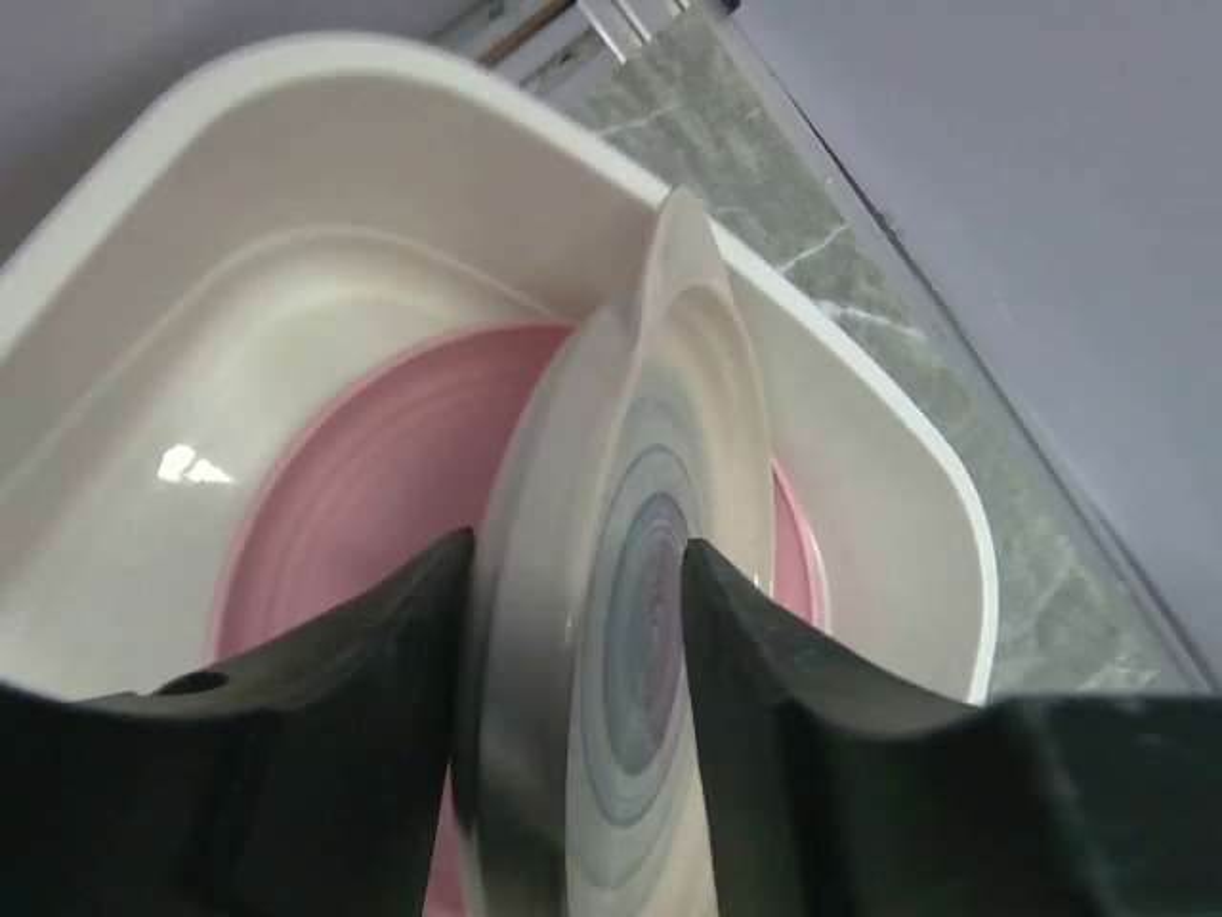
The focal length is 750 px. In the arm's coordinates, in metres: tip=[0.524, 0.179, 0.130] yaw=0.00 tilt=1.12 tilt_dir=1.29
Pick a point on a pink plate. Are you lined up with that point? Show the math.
Pink plate: pixel (392, 469)
Going straight down, the gripper lands at: (445, 561)
Error right in the image ≈ -0.018 m
Error up in the image ≈ 0.026 m
Image right, in the arm's axes = (cos(yaw), sin(yaw)) = (cos(0.00), sin(0.00)) = (1.000, 0.000)
Image up, in the arm's axes = (-sin(yaw), cos(yaw)) = (0.000, 1.000)
Move = error right × image right + error up × image up = -0.018 × (1.000, 0.000) + 0.026 × (0.000, 1.000) = (-0.018, 0.026) m
Goal = tip + move = (0.524, 0.179) + (-0.018, 0.026) = (0.506, 0.205) m
Length of the move = √((-0.018)² + 0.026²) = 0.032 m
Lined up (within 0.02 m)? 0.032 ≥ 0.02, so no
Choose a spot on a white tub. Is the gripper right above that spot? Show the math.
White tub: pixel (337, 199)
Going straight down, the gripper lands at: (445, 561)
Error right in the image ≈ -0.042 m
Error up in the image ≈ 0.094 m
Image right, in the arm's axes = (cos(yaw), sin(yaw)) = (cos(0.00), sin(0.00)) = (1.000, 0.000)
Image up, in the arm's axes = (-sin(yaw), cos(yaw)) = (0.000, 1.000)
Move = error right × image right + error up × image up = -0.042 × (1.000, 0.000) + 0.094 × (0.000, 1.000) = (-0.042, 0.094) m
Goal = tip + move = (0.524, 0.179) + (-0.042, 0.094) = (0.482, 0.273) m
Length of the move = √((-0.042)² + 0.094²) = 0.103 m
Lined up (within 0.02 m)? 0.103 ≥ 0.02, so no
